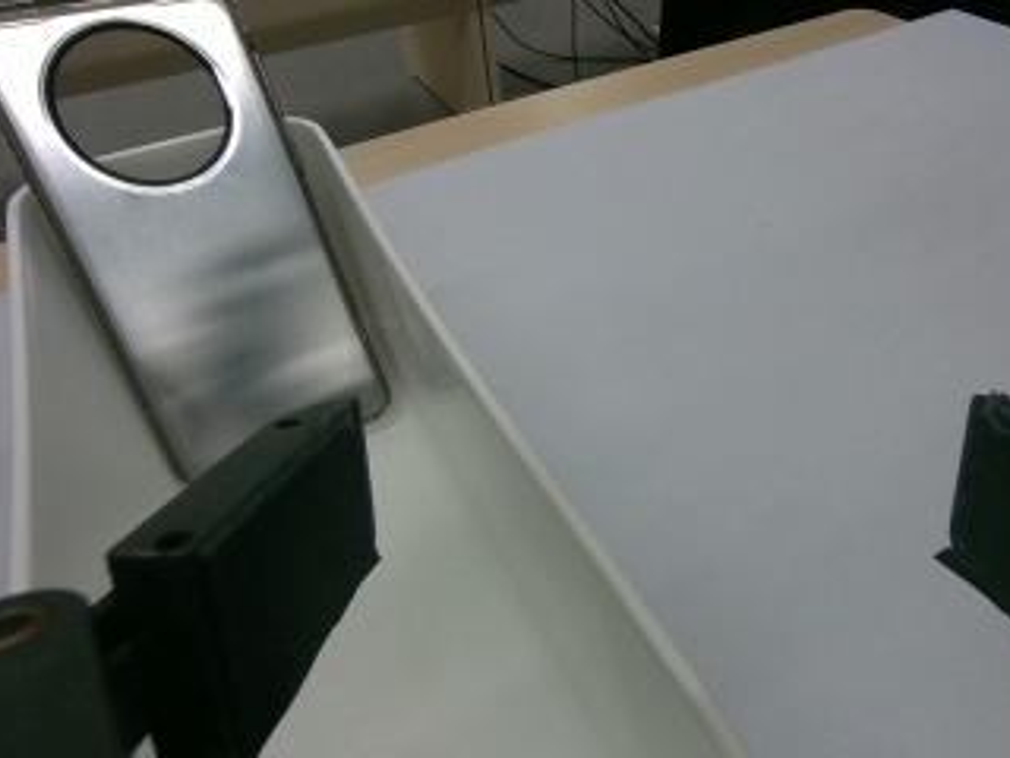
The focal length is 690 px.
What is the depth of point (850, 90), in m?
0.49
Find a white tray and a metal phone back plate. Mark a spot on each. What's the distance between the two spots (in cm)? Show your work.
White tray: pixel (500, 655), depth ≈ 20.7 cm
Metal phone back plate: pixel (203, 260), depth ≈ 23.9 cm
Offset across the image ≈ 16.6 cm
Depth offset = 23.9 − 20.7 = 3.2 cm
Total distance = √(offset across the image² + depth offset²) = √(16.6² + 3.2²) = 16.9 cm
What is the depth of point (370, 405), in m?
0.27
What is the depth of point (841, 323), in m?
0.31
